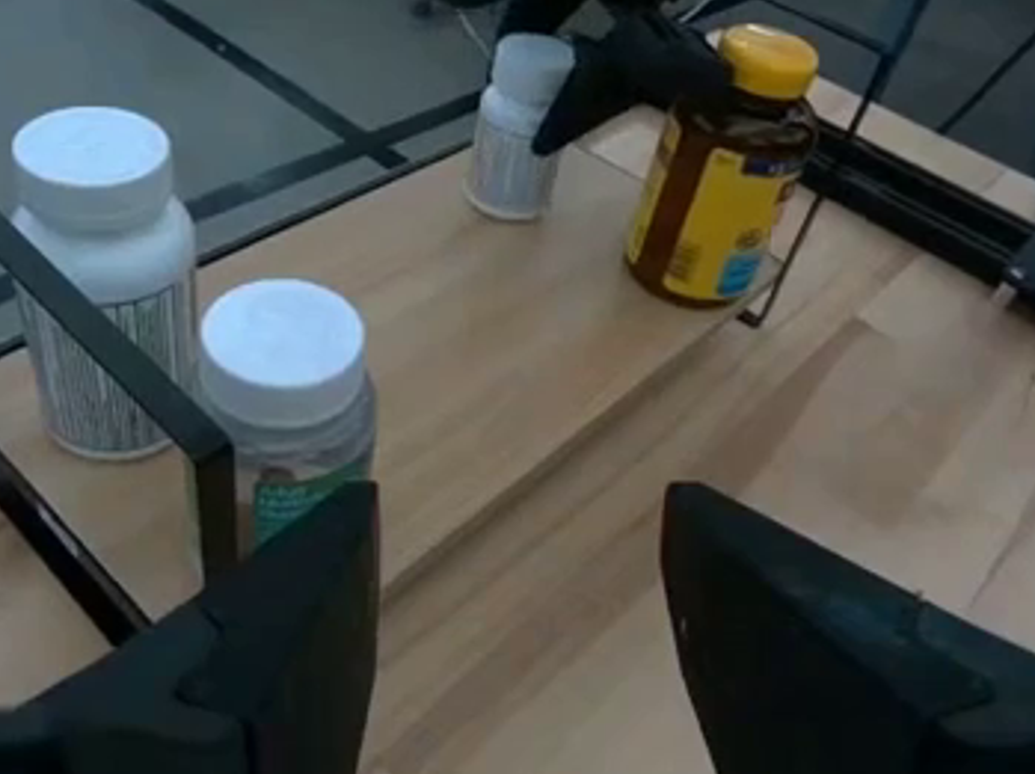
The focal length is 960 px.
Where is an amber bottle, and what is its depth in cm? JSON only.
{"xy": [713, 176], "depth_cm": 46.1}
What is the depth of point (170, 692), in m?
0.061
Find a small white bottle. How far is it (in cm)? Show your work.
Position in the image: (520, 120)
Edges: (502, 221), (534, 34)
Span in the image = sqrt((534 - 502)**2 + (221 - 34)**2) = 190 px
True span ~ 10.4 cm
Depth = focal length * true span / span in the image = 960 * 10.4 / 190 = 52.5 cm
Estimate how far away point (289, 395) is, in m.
0.280
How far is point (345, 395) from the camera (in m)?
0.294
